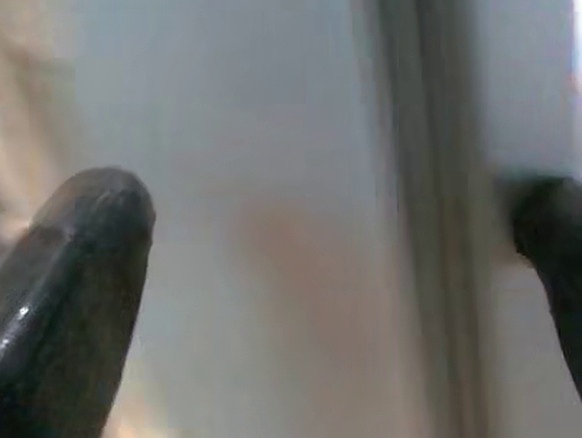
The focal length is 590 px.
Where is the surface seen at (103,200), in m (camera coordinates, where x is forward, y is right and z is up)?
(0.086, -0.027, 0.003)

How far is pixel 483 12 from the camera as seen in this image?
9.6 cm

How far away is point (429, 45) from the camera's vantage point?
93 mm

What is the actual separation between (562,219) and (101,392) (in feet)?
0.226

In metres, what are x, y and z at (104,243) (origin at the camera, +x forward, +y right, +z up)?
(0.078, -0.024, -0.003)

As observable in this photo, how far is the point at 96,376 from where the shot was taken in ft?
0.248

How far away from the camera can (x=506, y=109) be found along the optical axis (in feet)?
0.312

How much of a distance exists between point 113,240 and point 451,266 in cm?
6.2

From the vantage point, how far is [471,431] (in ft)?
0.466

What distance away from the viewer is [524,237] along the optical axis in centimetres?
9.7

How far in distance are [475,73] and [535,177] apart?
20 millimetres

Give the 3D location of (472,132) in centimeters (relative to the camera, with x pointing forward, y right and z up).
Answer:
(9.7, 3.1, 1.5)

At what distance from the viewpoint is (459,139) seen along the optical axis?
99 mm

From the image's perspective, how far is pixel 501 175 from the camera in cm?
9.9

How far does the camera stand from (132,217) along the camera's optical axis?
0.089 meters
